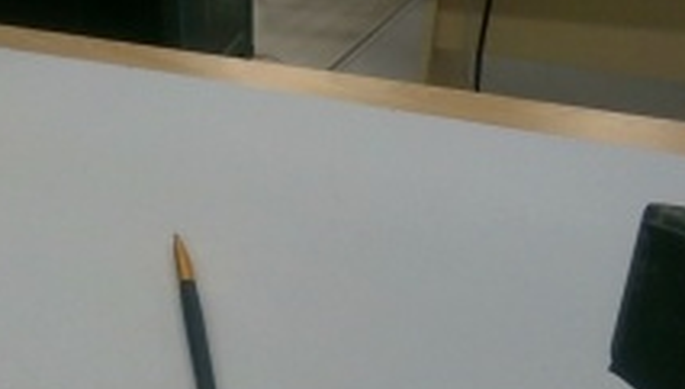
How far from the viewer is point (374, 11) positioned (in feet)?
10.392

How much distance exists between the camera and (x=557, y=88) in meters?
2.172

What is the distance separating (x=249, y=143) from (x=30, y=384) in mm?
213

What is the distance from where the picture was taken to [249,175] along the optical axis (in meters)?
0.384

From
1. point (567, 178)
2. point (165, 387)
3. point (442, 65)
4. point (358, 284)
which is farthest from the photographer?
point (442, 65)

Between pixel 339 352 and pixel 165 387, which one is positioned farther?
pixel 339 352

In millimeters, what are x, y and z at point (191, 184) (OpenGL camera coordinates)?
(-82, 5, -372)

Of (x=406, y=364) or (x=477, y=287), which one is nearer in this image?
(x=406, y=364)

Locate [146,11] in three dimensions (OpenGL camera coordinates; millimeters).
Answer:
(-454, 424, -1599)

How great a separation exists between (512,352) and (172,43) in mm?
1573

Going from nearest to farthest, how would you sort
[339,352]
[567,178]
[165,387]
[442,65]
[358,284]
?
[165,387], [339,352], [358,284], [567,178], [442,65]

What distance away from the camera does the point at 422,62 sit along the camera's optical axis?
5.696 ft

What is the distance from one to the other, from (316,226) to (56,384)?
147 mm

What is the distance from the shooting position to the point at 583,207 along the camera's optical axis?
368mm

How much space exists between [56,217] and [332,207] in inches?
5.52

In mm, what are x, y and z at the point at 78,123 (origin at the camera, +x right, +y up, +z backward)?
(-168, 46, -432)

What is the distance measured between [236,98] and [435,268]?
0.221m

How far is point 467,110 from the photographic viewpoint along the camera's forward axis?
51.4 cm

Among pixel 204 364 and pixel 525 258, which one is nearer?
pixel 204 364

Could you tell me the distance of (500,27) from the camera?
1.618 metres

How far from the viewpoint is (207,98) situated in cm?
47.7

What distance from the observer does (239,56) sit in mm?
2257

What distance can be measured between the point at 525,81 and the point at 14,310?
182.7 cm
